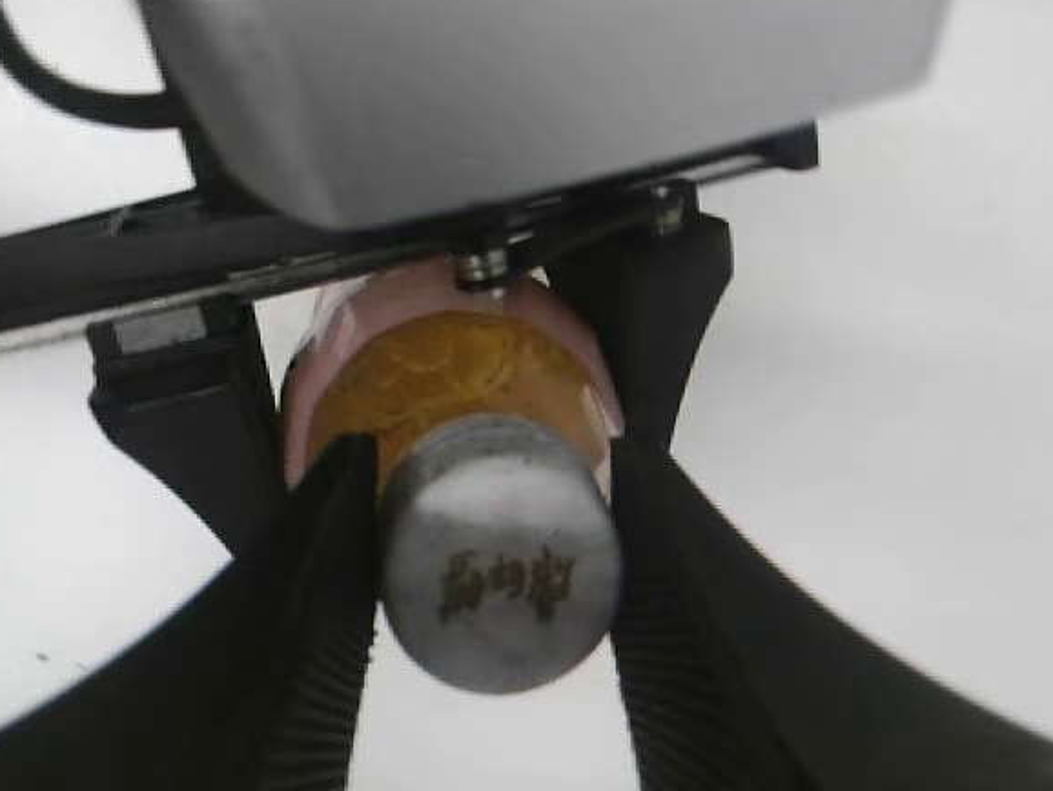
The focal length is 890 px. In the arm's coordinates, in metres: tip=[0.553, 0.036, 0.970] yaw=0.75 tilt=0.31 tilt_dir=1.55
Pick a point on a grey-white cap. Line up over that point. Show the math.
Grey-white cap: pixel (500, 585)
Where the gripper would land: (498, 507)
Offset right in the image: about -0.005 m
Offset up in the image: about 0.001 m
Image right, in the arm's axes = (cos(yaw), sin(yaw)) = (cos(0.75), sin(0.75)) = (0.732, 0.682)
Image up, in the arm's axes = (-sin(yaw), cos(yaw)) = (-0.682, 0.732)
Move = offset right * image right + offset up * image up = -0.005 * (0.732, 0.682) + 0.001 * (-0.682, 0.732) = (-0.004, -0.003) m
Target = tip + move = (0.553, 0.036) + (-0.004, -0.003) = (0.549, 0.033) m
Distance to move = sqrt((-0.004)^2 + (-0.003)^2) = 0.005 m
Already lined up (within 0.02 m)? 0.005 < 0.02, so yes
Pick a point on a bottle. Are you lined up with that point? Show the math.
Bottle: pixel (485, 398)
Where the gripper would land: (498, 507)
Offset right in the image: about 0.002 m
Offset up in the image: about 0.012 m
Image right, in the arm's axes = (cos(yaw), sin(yaw)) = (cos(0.75), sin(0.75)) = (0.732, 0.682)
Image up, in the arm's axes = (-sin(yaw), cos(yaw)) = (-0.682, 0.732)
Move = offset right * image right + offset up * image up = 0.002 * (0.732, 0.682) + 0.012 * (-0.682, 0.732) = (-0.007, 0.010) m
Target = tip + move = (0.553, 0.036) + (-0.007, 0.010) = (0.546, 0.046) m
Distance to move = sqrt((-0.007)^2 + 0.010^2) = 0.012 m
Lined up (within 0.02 m)? 0.012 < 0.02, so yes
